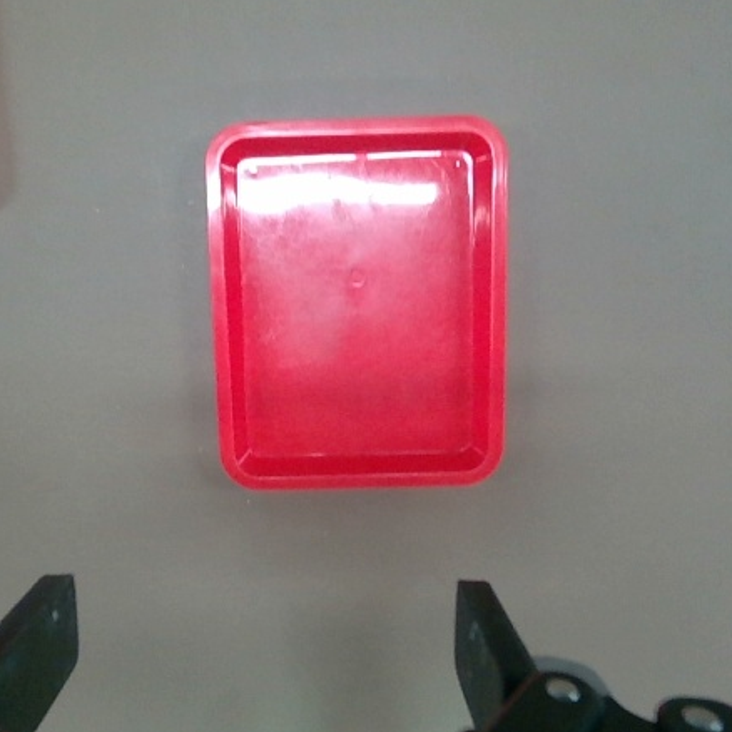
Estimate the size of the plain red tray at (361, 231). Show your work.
Real size: about 33.0 cm
Edge pixels: (355, 121), (367, 485)
Size in the image = sqrt((367 - 355)^2 + (485 - 121)^2) = 364 px
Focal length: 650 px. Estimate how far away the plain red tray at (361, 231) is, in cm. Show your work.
Depth = focal length * real size / size in the image = 650 * 33.0 / 364 = 58.9 cm
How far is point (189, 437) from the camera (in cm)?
63.5
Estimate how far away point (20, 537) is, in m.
0.652
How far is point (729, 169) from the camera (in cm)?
59.0
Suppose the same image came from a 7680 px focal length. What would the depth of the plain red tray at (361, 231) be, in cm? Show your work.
Depth = focal length * real size / size in the image = 7680 * 33.0 / 364 = 696.3 cm
